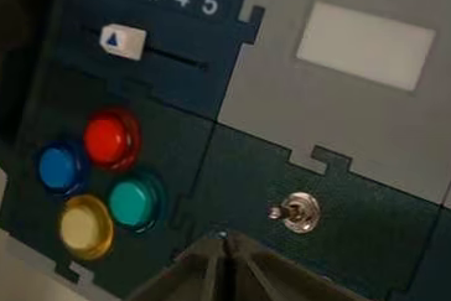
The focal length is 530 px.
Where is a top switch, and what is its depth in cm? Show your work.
Position in the image: (299, 214)
Edges: (282, 201), (317, 222)
Size in the image = √((317 - 282)² + (222 - 201)²) = 41 px
Physical size ≈ 1.7 cm
Depth = focal length × physical size / size in the image = 530 × 1.7 / 41 = 22.0 cm
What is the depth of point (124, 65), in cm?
26.1
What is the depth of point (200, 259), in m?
0.12
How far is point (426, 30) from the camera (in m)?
0.20
